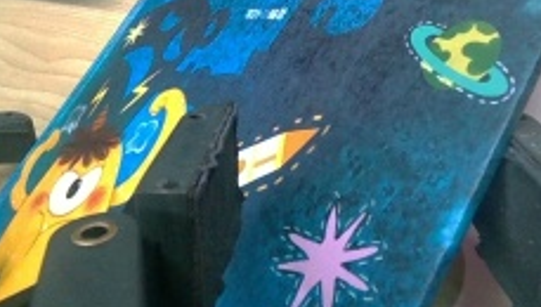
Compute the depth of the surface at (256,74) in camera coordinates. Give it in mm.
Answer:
155
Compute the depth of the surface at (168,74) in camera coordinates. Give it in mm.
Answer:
195
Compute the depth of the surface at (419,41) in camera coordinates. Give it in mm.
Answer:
102
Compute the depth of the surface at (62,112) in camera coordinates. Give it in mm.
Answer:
244
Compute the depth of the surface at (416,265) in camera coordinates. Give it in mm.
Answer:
76
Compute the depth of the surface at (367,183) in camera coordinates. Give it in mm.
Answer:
90
